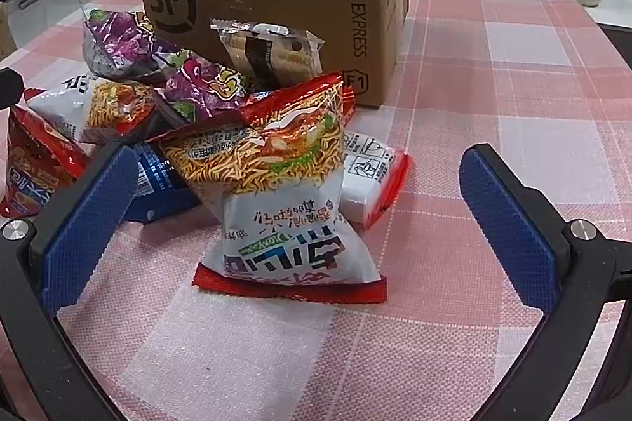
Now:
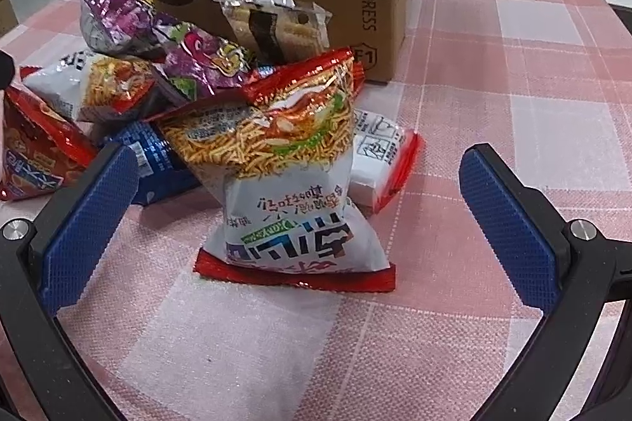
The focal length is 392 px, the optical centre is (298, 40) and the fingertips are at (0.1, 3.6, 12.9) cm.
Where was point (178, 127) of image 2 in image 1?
[178, 147]
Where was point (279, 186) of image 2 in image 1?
[274, 201]
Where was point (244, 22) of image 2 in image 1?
[241, 49]
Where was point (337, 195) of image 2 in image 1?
[329, 209]
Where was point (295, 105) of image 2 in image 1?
[288, 125]
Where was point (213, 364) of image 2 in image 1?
[211, 373]
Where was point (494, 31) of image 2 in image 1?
[483, 55]
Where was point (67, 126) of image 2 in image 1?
[70, 146]
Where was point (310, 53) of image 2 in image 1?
[304, 78]
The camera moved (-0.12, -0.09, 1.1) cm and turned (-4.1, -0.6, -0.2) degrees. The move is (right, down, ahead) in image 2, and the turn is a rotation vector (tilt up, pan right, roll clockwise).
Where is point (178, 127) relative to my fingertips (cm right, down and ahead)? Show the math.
In image 1: (178, 147)
Lens distortion: too large to triangulate
Depth by eye ≈ 14.3 cm
Right of the camera ≈ -4.6 cm
Down from the camera ≈ 3.4 cm
From the fingertips = (right, down, depth) - fingertips = (-4.6, 3.4, 14.3) - (0.1, 3.6, 12.9) = (-4.7, -0.2, 1.4) cm
Is that point where the fingertips would close? maybe
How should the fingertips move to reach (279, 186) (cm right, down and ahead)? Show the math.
In image 1: (274, 201)
Lens distortion: too large to triangulate
Depth by eye ≈ 12.3 cm
Right of the camera ≈ -0.6 cm
Down from the camera ≈ 4.8 cm
From the fingertips = (right, down, depth) - fingertips = (-0.6, 4.8, 12.3) - (0.1, 3.6, 12.9) = (-0.7, 1.2, -0.6) cm
Is that point where the fingertips would close? yes
